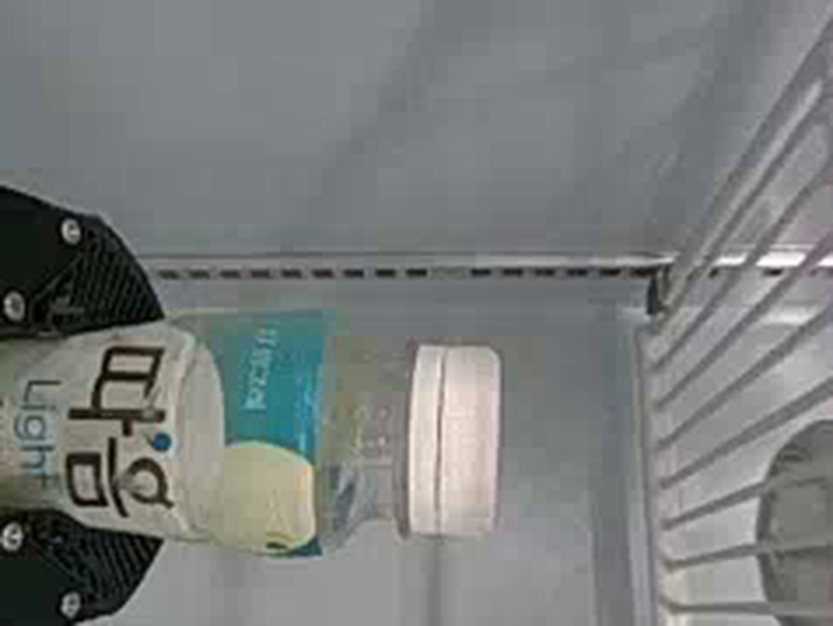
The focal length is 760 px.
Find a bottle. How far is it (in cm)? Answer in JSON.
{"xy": [239, 428], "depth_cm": 13.8}
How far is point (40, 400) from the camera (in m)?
0.14
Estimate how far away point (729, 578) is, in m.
0.32
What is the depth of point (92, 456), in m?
0.14
